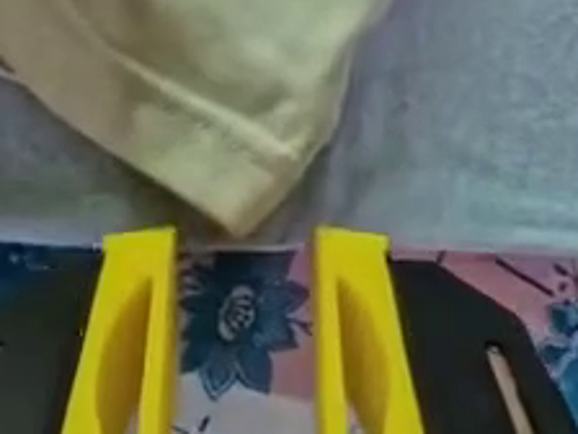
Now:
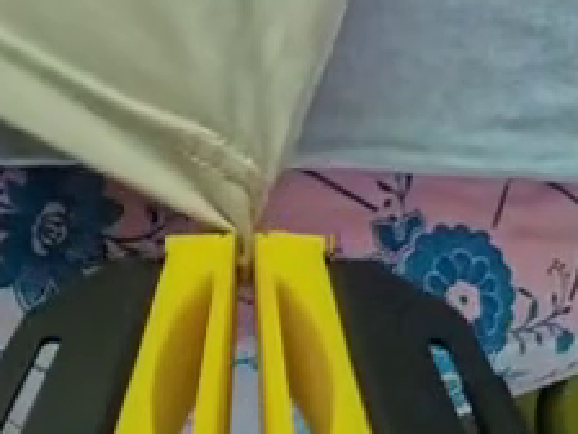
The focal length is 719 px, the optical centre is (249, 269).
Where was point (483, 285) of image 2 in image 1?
out of view
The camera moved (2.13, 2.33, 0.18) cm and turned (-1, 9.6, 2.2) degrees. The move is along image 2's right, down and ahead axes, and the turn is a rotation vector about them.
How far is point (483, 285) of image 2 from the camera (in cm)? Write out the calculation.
In image 1: out of view, so can't triangulate
Estimated depth ≈ 28.3 cm
